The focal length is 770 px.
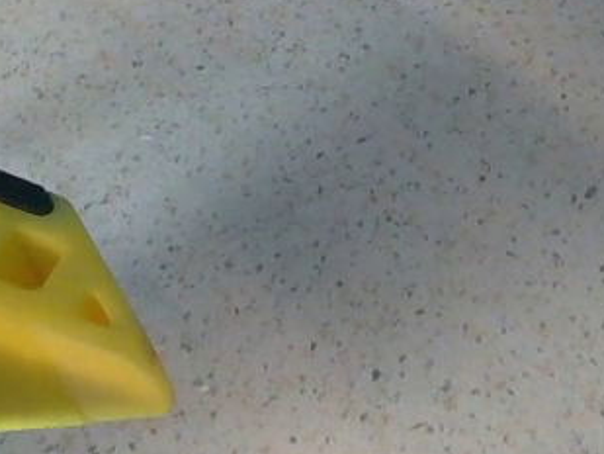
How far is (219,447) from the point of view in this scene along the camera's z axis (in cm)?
30.2

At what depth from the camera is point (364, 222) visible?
0.308 metres

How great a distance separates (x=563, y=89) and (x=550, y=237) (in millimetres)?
61

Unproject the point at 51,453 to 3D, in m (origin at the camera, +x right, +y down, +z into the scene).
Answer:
(-0.104, 0.094, 0.329)

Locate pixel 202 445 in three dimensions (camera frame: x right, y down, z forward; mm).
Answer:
(-39, 85, 305)

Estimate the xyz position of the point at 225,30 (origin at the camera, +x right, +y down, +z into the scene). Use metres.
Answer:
(-0.035, -0.093, 0.364)

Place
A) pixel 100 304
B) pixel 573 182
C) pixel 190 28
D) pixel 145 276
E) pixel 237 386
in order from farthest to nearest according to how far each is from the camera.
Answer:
1. pixel 190 28
2. pixel 145 276
3. pixel 237 386
4. pixel 573 182
5. pixel 100 304

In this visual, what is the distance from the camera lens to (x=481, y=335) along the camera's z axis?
27.7 cm

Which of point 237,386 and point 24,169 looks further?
point 24,169

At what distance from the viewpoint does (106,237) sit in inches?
13.85

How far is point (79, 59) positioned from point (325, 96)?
0.452 feet

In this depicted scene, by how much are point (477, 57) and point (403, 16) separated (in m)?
0.041

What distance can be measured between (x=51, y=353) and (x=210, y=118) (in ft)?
0.778

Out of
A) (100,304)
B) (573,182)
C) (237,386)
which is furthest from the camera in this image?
(237,386)

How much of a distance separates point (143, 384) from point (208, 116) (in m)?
0.241

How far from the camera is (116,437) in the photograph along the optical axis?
0.320 m

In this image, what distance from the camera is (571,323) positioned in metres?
0.267

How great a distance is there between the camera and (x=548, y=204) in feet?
0.927

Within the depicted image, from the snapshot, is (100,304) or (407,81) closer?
(100,304)

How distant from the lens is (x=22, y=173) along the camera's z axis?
0.382 meters

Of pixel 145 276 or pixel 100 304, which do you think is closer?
pixel 100 304

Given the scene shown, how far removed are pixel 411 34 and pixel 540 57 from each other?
57 mm

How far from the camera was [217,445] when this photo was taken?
0.992 ft
